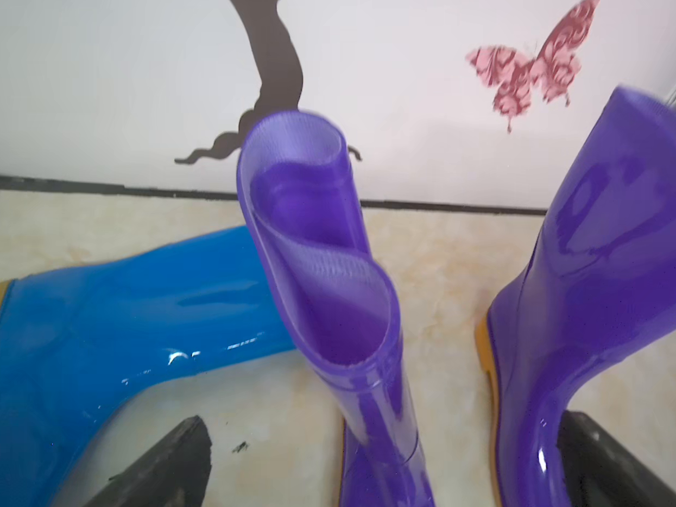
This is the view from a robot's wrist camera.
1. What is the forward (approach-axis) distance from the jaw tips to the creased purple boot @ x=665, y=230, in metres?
Approx. 0.134 meters.
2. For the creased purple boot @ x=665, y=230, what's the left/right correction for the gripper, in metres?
Right: 0.173 meters.
